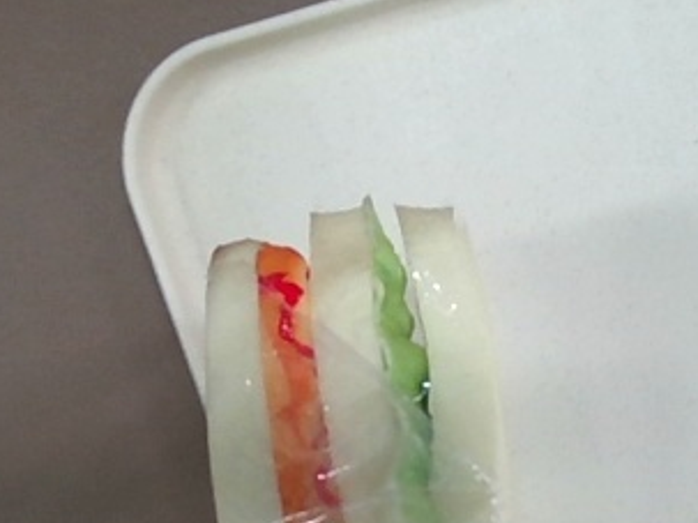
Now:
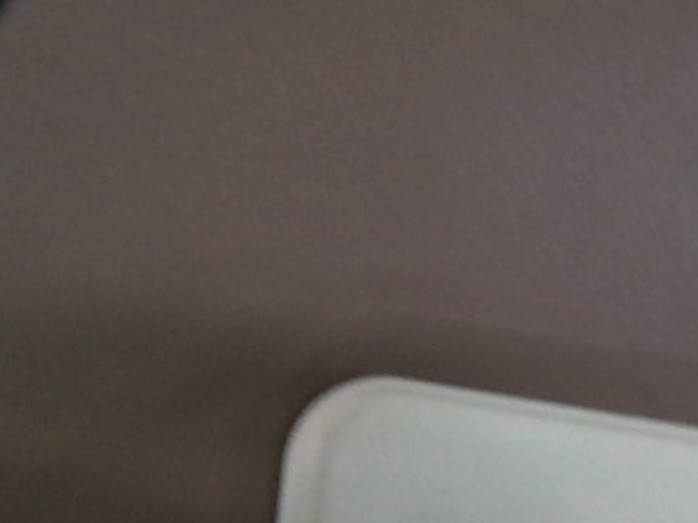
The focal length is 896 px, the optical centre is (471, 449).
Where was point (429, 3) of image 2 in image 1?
out of view
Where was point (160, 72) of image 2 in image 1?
out of view
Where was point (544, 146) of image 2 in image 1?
out of view
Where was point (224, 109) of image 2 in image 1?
out of view
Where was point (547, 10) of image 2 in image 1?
out of view
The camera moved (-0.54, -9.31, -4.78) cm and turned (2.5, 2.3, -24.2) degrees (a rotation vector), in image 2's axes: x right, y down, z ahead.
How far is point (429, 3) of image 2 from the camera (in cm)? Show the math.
In image 1: out of view, so can't triangulate
Depth by eye ≈ 27.4 cm
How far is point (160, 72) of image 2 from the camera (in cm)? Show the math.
In image 1: out of view, so can't triangulate
Depth by eye ≈ 28.1 cm
